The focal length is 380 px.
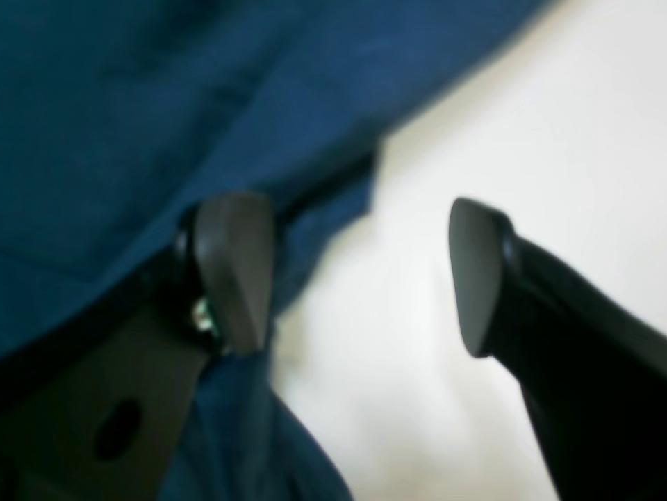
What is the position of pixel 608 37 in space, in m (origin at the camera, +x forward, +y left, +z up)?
(0.145, -0.112, 0.086)

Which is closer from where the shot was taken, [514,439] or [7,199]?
[7,199]

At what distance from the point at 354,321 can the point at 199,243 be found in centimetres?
10.3

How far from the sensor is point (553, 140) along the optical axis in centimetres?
15.4

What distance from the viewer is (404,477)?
195 mm

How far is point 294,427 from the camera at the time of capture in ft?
0.58

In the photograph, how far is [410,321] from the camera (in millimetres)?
171

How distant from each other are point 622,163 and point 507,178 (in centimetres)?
5.5

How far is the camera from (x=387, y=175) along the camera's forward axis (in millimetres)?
150

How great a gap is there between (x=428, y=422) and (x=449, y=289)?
0.233 ft

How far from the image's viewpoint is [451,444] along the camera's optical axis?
19.2 centimetres

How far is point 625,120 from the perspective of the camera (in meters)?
0.15

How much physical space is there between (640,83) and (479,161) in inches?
3.06

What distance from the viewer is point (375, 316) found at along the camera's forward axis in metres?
0.17

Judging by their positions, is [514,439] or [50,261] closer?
[50,261]

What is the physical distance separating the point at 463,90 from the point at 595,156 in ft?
0.22

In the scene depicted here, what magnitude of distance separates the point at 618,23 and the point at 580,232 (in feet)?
0.28

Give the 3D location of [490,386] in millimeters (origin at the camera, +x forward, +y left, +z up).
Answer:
(185, -78, -68)

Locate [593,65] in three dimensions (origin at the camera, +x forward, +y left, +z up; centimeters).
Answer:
(14.8, -10.6, 7.5)

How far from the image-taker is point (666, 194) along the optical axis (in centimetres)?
16.6
